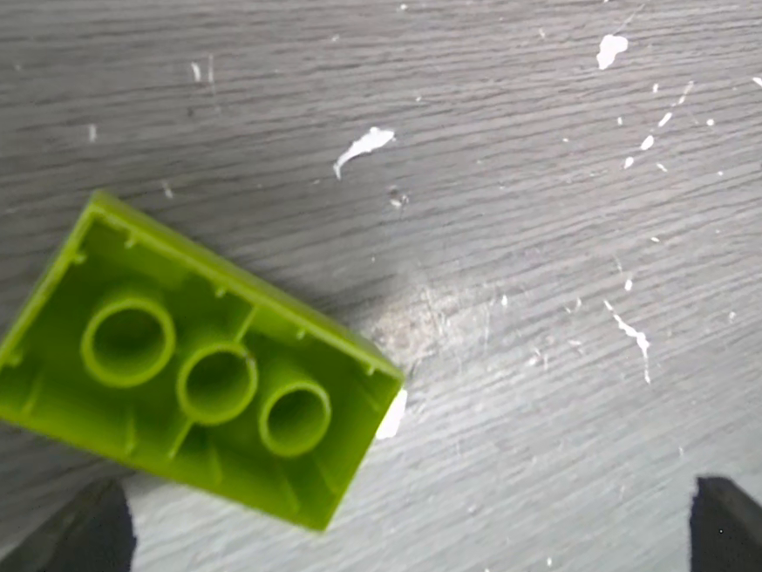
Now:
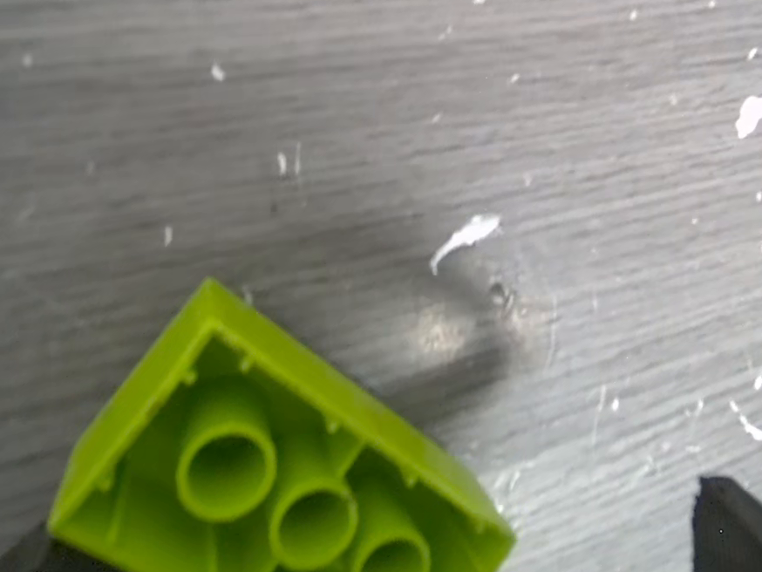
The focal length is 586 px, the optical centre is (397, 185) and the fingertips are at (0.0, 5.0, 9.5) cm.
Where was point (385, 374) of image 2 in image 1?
[296, 266]
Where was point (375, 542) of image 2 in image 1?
[277, 394]
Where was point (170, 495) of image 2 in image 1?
[79, 367]
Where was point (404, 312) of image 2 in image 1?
[312, 211]
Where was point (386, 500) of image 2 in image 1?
[286, 360]
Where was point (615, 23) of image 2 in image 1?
out of view
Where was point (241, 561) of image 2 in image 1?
[163, 429]
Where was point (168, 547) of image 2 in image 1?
[87, 415]
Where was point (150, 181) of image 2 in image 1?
[74, 83]
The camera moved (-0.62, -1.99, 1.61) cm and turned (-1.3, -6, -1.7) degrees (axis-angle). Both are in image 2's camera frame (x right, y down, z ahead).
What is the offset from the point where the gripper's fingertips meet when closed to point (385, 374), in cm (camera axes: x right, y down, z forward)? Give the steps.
In image 1: (296, 266)
Lens distortion: small
Without the rotation = (296, 266) rotated by (1.3, 6, 1.7) degrees = (356, 249)
Disparity in y = 249 − 374 = -125 px
Pixels from centre = 249 − 185 = 64 px
Depth = (focal length × move down − pixels from centre × move ahead) / disparity = (586 × (-1.99) − 64 × 1.61) / (-125) = (-1166.14 − 103.04) / (-125) = -1269.18 / (-125) = 10.2 cm
Right of the camera ≈ -0.2 cm
Down from the camera ≈ 3.1 cm
From the fingertips = (right, down, depth) − fingertips = (-0.2, 3.1, 10.2) − (0.0, 5.0, 9.5) = (-0.2, -1.9, 0.7) cm
Between the fingers? maybe
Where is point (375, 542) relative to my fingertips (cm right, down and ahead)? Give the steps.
In image 1: (277, 394)
Lens distortion: small
Without the rotation = (277, 394) rotated by (1.3, 6, 1.7) degrees = (335, 373)
Disparity in y = 373 − 542 = -169 px
Pixels from centre = 373 − 185 = 188 px
Depth = (focal length × move down − pixels from centre × move ahead) / disparity = (586 × (-1.99) − 188 × 1.61) / (-169) = (-1166.14 − 302.68) / (-169) = -1468.82 / (-169) = 8.7 cm
Right of the camera ≈ -0.3 cm
Down from the camera ≈ 5.0 cm
From the fingertips = (right, down, depth) − fingertips = (-0.3, 5.0, 8.7) − (0.0, 5.0, 9.5) = (-0.3, 0.0, -0.8) cm
Between the fingers? yes
